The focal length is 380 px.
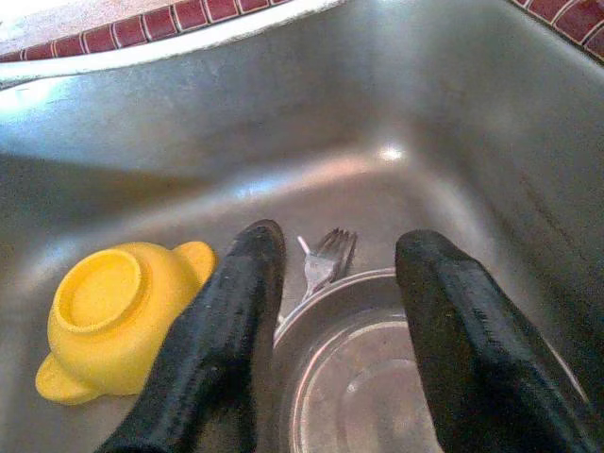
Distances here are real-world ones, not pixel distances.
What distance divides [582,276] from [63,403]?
31.5 cm

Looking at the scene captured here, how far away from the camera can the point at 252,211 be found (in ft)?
1.004

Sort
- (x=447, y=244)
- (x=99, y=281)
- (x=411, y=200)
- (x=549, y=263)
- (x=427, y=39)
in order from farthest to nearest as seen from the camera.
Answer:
(x=411, y=200), (x=99, y=281), (x=427, y=39), (x=549, y=263), (x=447, y=244)

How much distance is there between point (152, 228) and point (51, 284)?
3.45 inches

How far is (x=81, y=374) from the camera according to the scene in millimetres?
222

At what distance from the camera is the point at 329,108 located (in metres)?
0.263

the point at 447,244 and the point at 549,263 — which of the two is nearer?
the point at 447,244

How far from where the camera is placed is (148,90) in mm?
231

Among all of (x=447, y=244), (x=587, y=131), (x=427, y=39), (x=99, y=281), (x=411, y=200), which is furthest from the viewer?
(x=411, y=200)

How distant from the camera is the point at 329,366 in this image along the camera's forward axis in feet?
0.764

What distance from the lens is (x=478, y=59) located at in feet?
0.669

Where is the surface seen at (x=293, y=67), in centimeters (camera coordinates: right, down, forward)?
(-0.4, -9.6, 23.3)

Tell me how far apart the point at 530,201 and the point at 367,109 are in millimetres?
122

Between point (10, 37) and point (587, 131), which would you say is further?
point (10, 37)

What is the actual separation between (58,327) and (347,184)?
8.77 inches

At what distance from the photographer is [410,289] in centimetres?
8.8

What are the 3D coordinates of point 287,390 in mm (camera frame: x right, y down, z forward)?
(-8, 104, 227)

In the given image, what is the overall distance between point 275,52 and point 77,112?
0.130 m

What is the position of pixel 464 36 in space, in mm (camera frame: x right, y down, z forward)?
(92, -102, 206)

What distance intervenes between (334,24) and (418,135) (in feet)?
0.318

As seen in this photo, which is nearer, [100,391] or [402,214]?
[100,391]

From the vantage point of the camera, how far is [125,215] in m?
0.302

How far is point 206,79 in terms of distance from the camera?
9.03 inches
